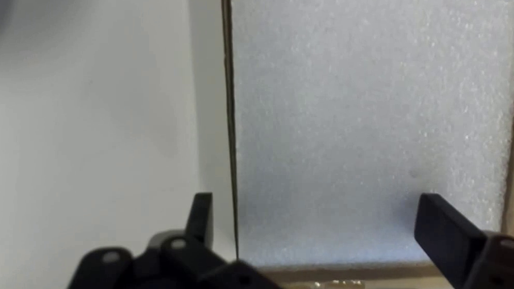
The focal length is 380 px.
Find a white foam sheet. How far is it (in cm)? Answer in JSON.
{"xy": [374, 122], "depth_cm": 20.0}
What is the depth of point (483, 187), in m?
0.207
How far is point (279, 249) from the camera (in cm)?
22.0
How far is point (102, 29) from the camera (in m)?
0.189
